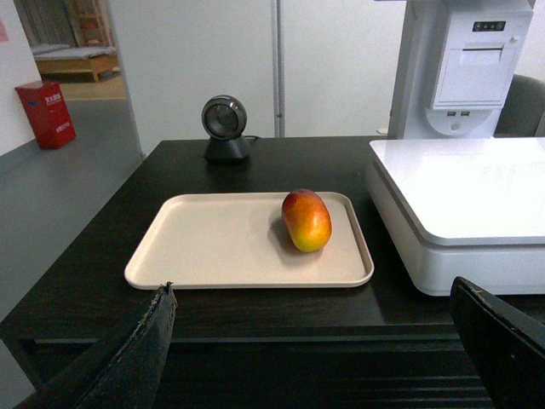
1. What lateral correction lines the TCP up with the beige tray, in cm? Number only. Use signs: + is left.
8.7
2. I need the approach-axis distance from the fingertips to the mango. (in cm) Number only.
30.2
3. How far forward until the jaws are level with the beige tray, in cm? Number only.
32.3
